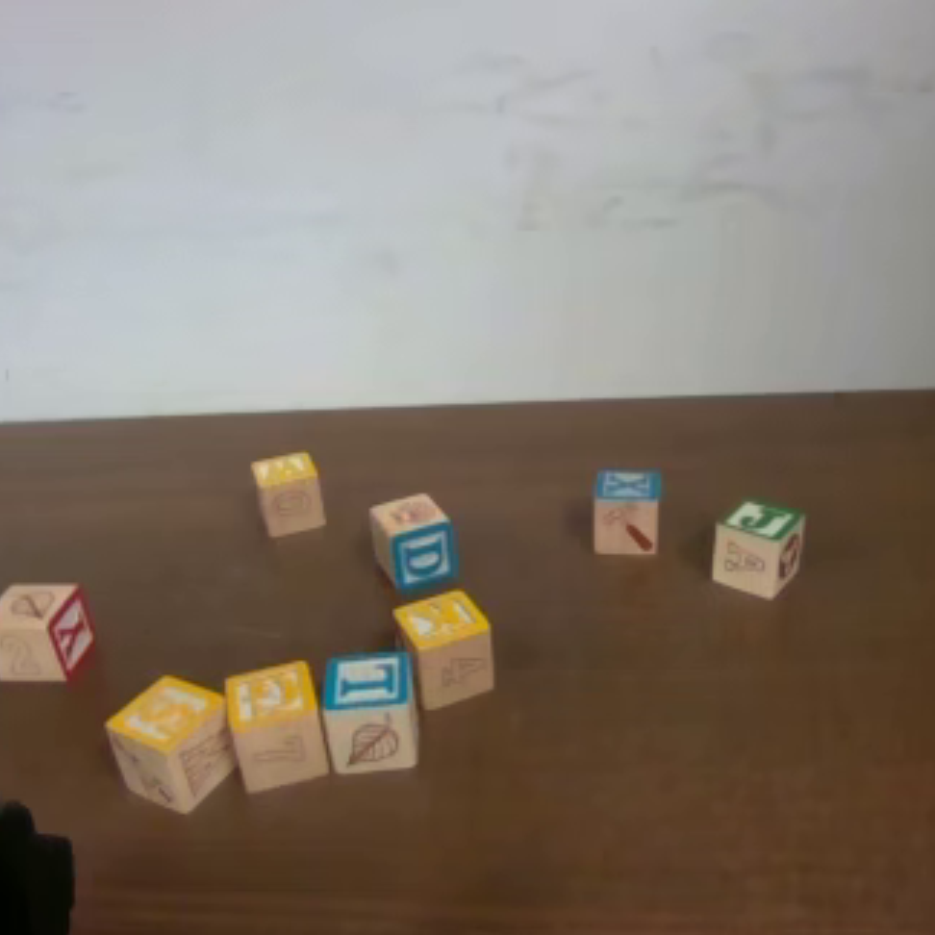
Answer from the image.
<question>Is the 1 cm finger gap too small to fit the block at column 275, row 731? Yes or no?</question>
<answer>yes</answer>
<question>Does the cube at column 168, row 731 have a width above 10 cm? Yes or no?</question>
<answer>no</answer>
